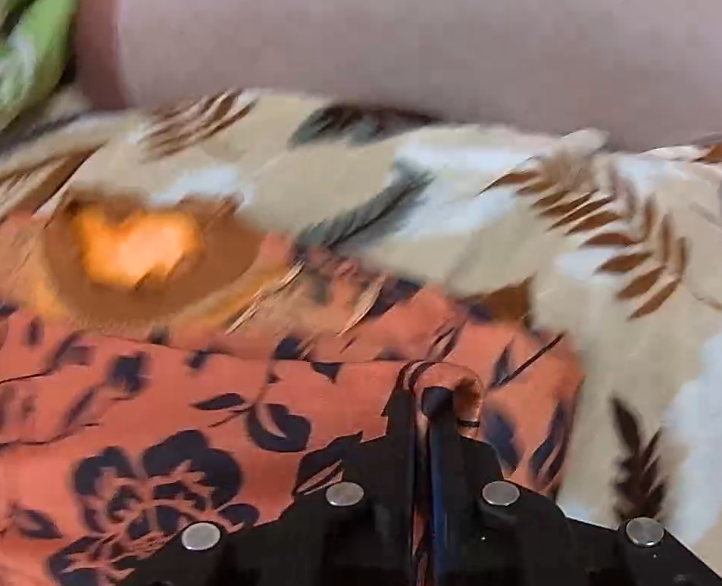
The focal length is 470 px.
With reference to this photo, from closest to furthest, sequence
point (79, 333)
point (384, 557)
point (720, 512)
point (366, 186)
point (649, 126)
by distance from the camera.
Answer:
point (384, 557) → point (720, 512) → point (79, 333) → point (366, 186) → point (649, 126)

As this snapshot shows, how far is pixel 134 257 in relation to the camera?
0.813 ft

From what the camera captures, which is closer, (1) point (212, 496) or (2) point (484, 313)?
(1) point (212, 496)

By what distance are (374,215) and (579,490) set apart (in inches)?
7.43

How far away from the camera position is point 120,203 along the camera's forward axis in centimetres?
27.4

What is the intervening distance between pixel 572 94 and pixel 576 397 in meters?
0.277

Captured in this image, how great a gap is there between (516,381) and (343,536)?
139 millimetres

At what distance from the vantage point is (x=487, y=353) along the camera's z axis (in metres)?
0.201

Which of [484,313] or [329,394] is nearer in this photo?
[329,394]

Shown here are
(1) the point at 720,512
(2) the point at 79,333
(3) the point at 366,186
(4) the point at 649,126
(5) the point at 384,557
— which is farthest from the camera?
(4) the point at 649,126

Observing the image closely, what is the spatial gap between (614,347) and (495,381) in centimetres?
7.5

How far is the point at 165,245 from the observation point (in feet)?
0.823

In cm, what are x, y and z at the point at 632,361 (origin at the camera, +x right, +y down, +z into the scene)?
(13.6, 3.6, 20.6)

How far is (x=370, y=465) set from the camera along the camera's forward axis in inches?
3.38

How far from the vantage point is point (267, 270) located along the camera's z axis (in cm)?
23.8

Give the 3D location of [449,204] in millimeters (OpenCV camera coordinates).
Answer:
(54, -55, 279)

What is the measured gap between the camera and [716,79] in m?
0.305

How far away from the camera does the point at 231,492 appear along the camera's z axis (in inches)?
6.03

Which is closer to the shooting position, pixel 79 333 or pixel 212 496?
pixel 212 496

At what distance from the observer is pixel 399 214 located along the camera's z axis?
27.6cm

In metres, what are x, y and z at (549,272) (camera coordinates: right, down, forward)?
(0.104, -0.011, 0.242)

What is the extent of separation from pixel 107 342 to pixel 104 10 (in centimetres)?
36.1

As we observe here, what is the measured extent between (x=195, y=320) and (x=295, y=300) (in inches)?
2.05
